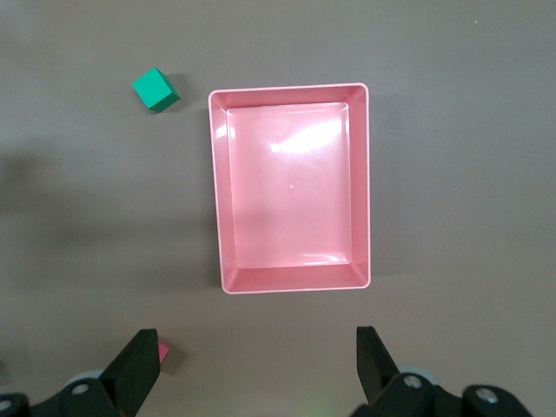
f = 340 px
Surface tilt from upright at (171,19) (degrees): 90
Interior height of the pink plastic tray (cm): 8.8
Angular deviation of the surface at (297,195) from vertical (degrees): 90
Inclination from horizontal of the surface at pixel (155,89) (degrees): 2
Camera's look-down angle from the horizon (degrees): 82
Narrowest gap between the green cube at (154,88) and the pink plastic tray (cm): 7.0
